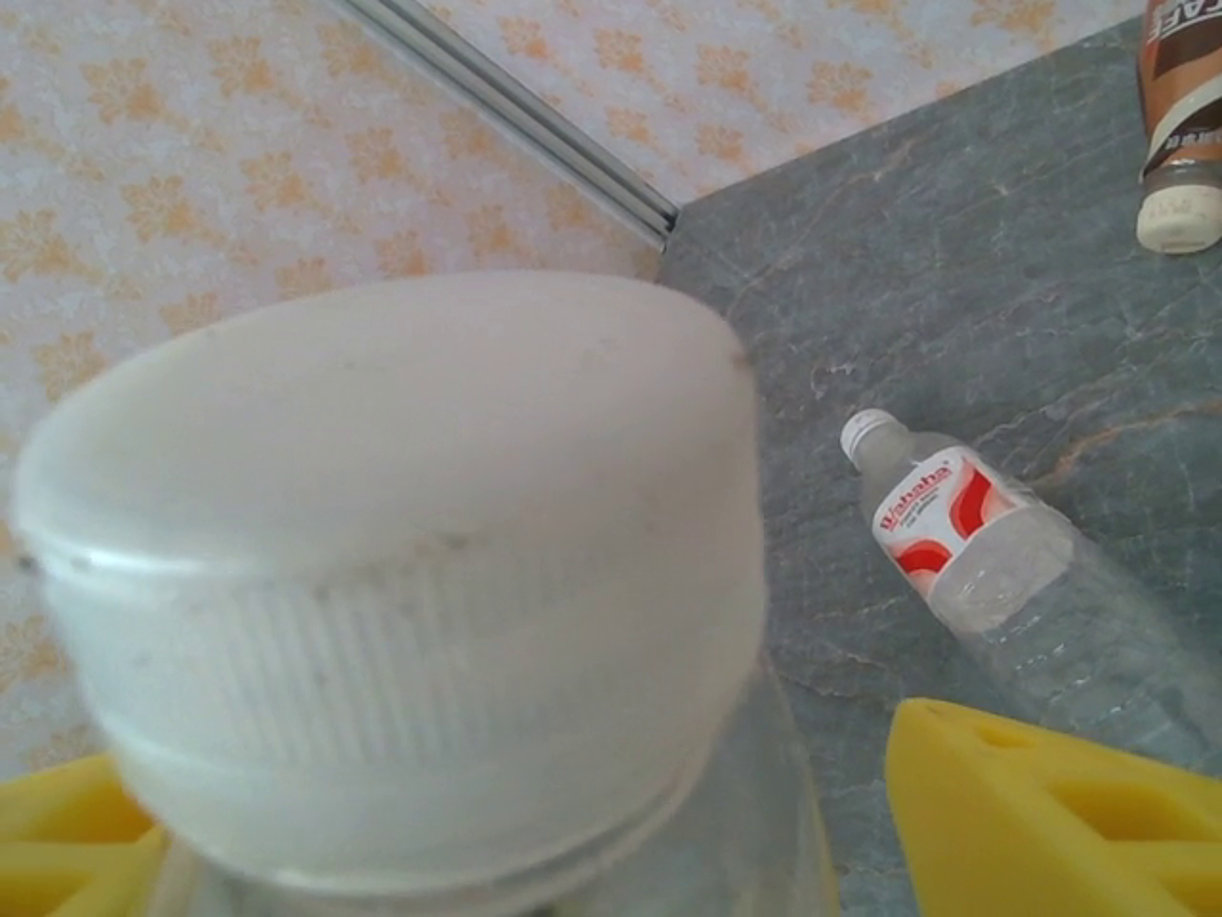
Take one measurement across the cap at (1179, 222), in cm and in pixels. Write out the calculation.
Real span ~ 3.0 cm
Endpoints: (1179, 186), (1179, 253)
Span in pixels = 253 - 186 = 67 px
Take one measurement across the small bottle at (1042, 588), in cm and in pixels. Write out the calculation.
Real span ~ 6.0 cm
Endpoints: (974, 657), (1089, 542)
Span in pixels = sqrt((1089 - 974)**2 + (657 - 542)**2) = 163 px
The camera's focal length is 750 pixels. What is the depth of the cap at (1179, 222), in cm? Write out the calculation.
Distance = focal length * real span / span in pixels = 750 * 3.0 / 67 = 33.6 cm
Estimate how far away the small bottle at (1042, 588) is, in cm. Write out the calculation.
Distance = focal length * real span / span in pixels = 750 * 6.0 / 163 = 27.6 cm
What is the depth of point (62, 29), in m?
0.561
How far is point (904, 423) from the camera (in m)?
0.431
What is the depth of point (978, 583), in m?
0.292
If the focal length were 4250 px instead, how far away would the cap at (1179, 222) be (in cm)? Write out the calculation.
Distance = focal length * real span / span in pixels = 4250 * 3.0 / 67 = 190.3 cm
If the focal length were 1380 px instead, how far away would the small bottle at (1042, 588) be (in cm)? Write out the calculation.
Distance = focal length * real span / span in pixels = 1380 * 6.0 / 163 = 50.8 cm
